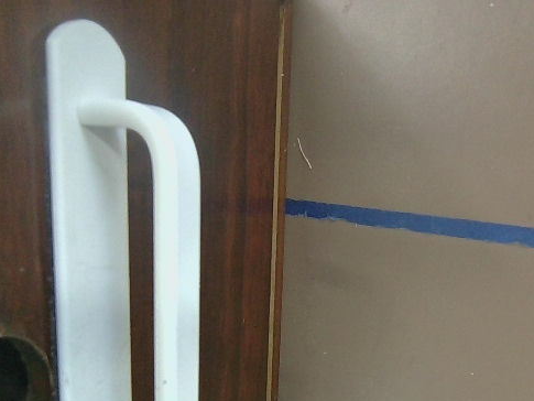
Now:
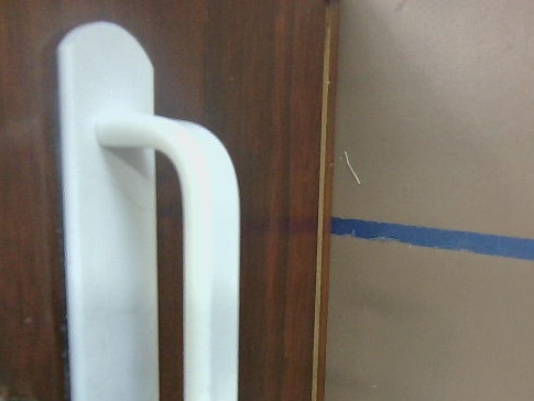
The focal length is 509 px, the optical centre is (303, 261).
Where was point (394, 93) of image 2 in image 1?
[342, 86]
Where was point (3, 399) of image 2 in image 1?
[1, 334]
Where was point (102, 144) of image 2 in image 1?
[83, 124]
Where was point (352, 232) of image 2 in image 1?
[305, 213]
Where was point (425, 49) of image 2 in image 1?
[369, 47]
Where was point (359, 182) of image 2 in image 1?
[311, 167]
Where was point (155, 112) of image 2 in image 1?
[127, 97]
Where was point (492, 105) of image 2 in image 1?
[427, 99]
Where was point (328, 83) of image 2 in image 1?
[283, 76]
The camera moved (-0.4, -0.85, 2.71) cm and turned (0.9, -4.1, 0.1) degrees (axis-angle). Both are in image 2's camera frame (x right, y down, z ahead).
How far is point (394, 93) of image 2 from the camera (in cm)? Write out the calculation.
In image 1: (342, 86)
Lens distortion: small
Without the rotation = (342, 86) rotated by (-0.9, 4.1, -0.1) degrees = (378, 93)
Parallax in x = 378 - 394 = -16 px
Pixels from centre = 378 - 303 = 75 px
Depth = (focal length × move right - pixels from centre × move ahead) / parallax = (509 × (-0.4) - 75 × 2.71) / (-16) = (-203.6 - 203.25) / (-16) = -406.85 / (-16) = 25.4 cm
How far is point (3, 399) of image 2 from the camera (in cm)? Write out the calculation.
In image 1: (1, 334)
Lens distortion: small
Without the rotation = (1, 334) rotated by (-0.9, 4.1, -0.1) degrees = (48, 340)
Parallax in y = 340 - 399 = -59 px
Pixels from centre = 340 - 261 = 79 px
Depth = (focal length × move down - pixels from centre × move ahead) / parallax = (509 × (-0.85) - 79 × 2.71) / (-59) = (-432.65 - 214.09) / (-59) = -646.74 / (-59) = 11.0 cm
